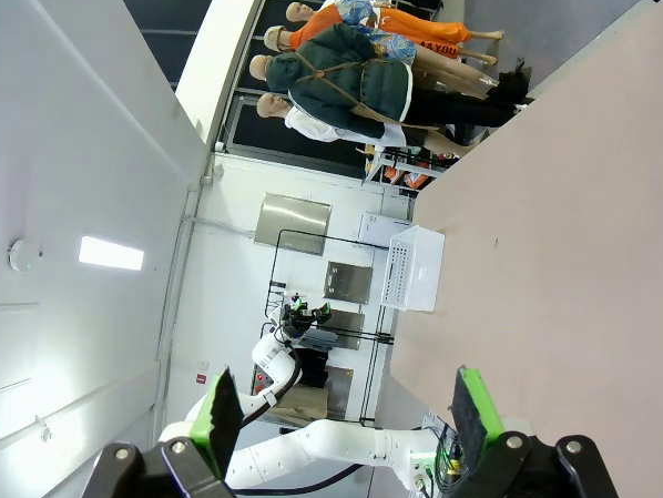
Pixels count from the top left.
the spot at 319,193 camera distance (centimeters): 440
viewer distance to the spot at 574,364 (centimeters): 41
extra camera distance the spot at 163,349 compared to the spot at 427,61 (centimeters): 156
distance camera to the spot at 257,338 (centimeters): 412
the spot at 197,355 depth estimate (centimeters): 402
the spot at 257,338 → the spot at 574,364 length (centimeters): 394
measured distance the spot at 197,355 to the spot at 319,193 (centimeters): 220
